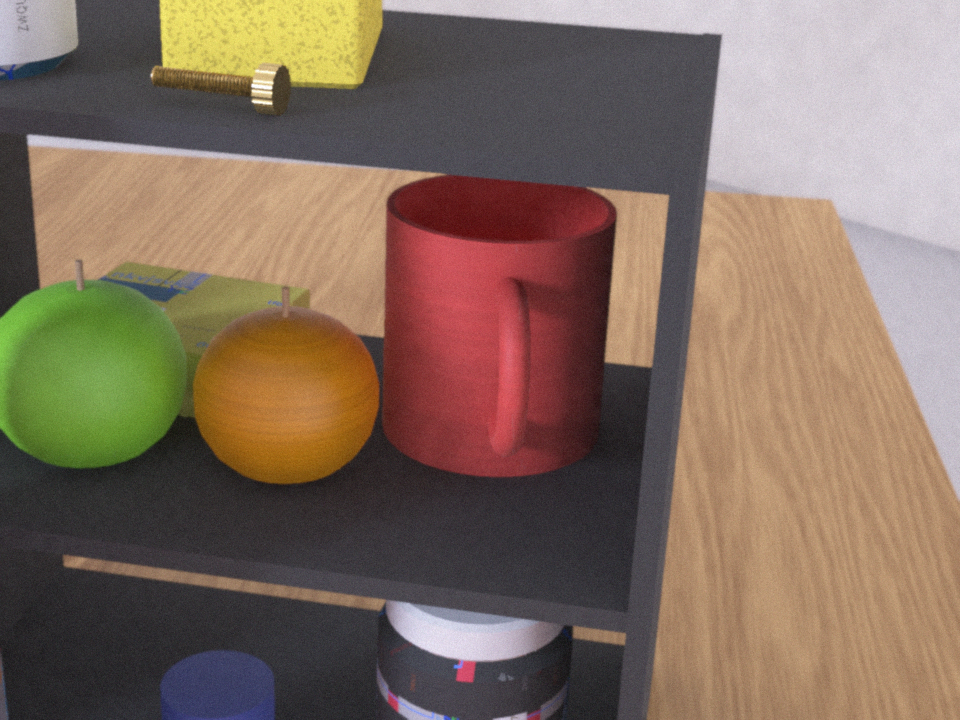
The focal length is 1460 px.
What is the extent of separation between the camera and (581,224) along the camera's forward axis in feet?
1.774

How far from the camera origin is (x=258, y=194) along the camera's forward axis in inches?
49.95

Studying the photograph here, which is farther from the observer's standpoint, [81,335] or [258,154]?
[81,335]

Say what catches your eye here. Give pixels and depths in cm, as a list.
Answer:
- bolt (259, 87): 40.6 cm

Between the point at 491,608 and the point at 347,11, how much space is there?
0.607 ft

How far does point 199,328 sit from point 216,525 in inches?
4.17

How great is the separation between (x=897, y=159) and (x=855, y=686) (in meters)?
2.954

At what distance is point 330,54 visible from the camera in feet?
1.446

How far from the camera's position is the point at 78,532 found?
46.7 cm

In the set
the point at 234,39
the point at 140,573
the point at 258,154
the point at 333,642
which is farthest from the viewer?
the point at 140,573

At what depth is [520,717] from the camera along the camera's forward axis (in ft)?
1.657

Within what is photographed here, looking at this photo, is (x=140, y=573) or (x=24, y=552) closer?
(x=24, y=552)

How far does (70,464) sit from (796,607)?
14.72 inches

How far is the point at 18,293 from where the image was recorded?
2.048 ft

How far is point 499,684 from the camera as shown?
1.627ft

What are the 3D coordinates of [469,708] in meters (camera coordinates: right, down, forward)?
(-0.004, 0.119, 0.499)

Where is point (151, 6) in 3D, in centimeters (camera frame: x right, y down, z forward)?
(-12.4, -13.4, 55.3)

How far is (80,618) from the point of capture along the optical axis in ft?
2.172
